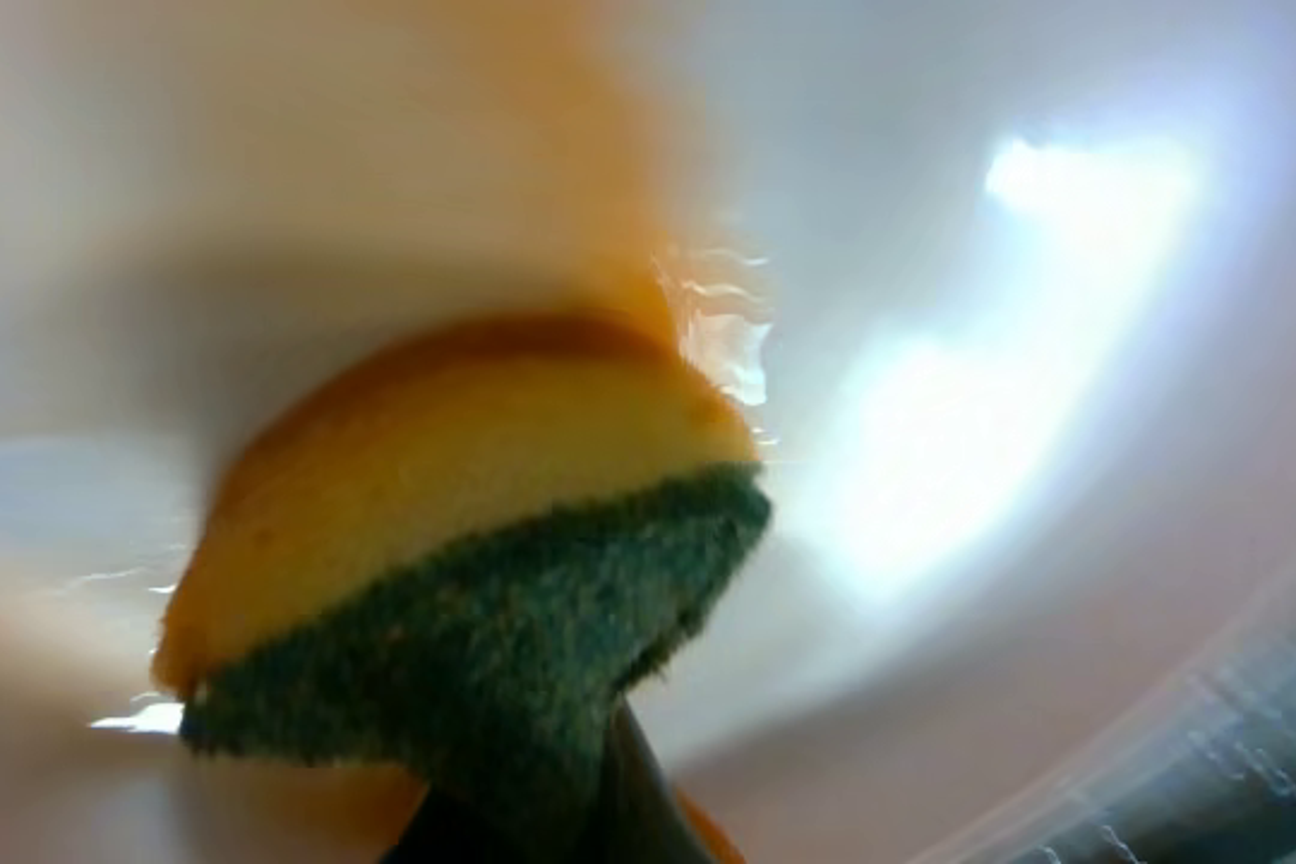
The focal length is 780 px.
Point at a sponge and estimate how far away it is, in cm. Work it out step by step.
Position in the image: (486, 526)
Edges: (384, 760), (575, 314)
Apparent size = √((575 - 384)² + (760 - 314)²) = 485 px
True size ≈ 4.5 cm
Distance = focal length × true size / apparent size = 780 × 4.5 / 485 = 7.2 cm
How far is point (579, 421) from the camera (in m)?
0.076
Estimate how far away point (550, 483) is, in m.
0.073
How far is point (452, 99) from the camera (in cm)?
6.2
